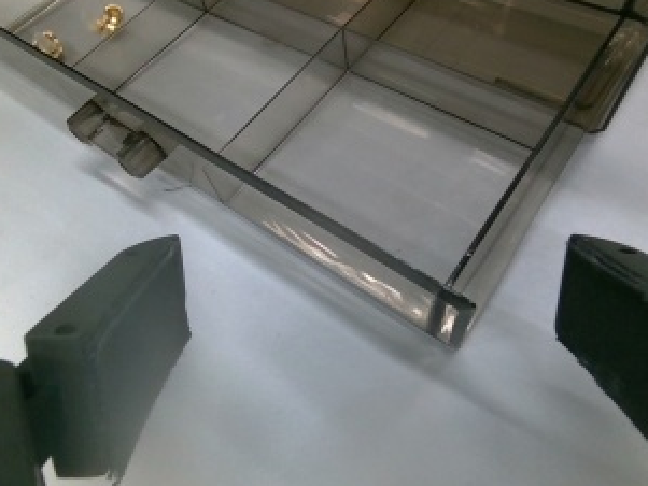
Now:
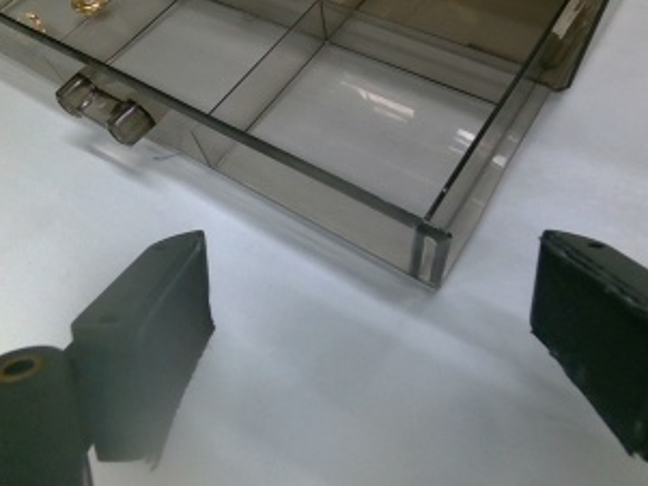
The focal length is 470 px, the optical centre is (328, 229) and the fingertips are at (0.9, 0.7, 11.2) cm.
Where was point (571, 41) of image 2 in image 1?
[608, 78]
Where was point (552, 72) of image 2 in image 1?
[586, 112]
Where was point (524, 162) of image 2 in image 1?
[554, 209]
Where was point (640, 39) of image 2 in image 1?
out of view
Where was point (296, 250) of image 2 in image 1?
[306, 296]
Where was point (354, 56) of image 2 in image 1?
[376, 88]
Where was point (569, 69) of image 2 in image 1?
[606, 110]
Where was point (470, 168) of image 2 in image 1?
[497, 226]
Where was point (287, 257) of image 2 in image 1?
[297, 303]
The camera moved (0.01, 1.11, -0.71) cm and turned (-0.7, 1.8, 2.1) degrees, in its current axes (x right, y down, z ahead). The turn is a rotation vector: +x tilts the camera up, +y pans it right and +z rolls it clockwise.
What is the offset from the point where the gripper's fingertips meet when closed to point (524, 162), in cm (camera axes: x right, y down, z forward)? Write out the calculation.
Same point in image 1: (554, 209)
Lens distortion: small
Corrected for the turn = (554, 209) rotated by (0.7, -1.8, -2.1) degrees = (535, 196)
Disparity in y = 196 − 162 = 34 px
Pixels from centre = 196 − 229 = -33 px
Depth = (focal length × move down − pixels from centre × move ahead) / disparity = (470 × 1.11 − (-33) × (-0.71)) / 34 = (521.7 − 23.43) / 34 = 498.27 / 34 = 14.7 cm
Right of the camera = (x − centre x) × depth / focal length = (524 − 328) × 14.7 / 470 = 6.1 cm
Down from the camera = (y − centre y) × depth / focal length = (162 − 229) × 14.7 / 470 = -2.1 cm
From the fingertips = (right, down, depth) − fingertips = (6.1, -2.1, 14.7) − (0.9, 0.7, 11.2) = (5.2, -2.8, 3.5) cm
Between the fingers? no
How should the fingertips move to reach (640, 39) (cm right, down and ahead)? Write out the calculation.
Same point in image 1: out of view, so can't triangulate
Depth ≈ 16.2 cm
Right of the camera ≈ 10.9 cm
Down from the camera ≈ -6.6 cm
From the fingertips = (right, down, depth) − fingertips = (10.9, -6.6, 16.2) − (0.9, 0.7, 11.2) = (10.0, -7.3, 5.0) cm
Between the fingers? no
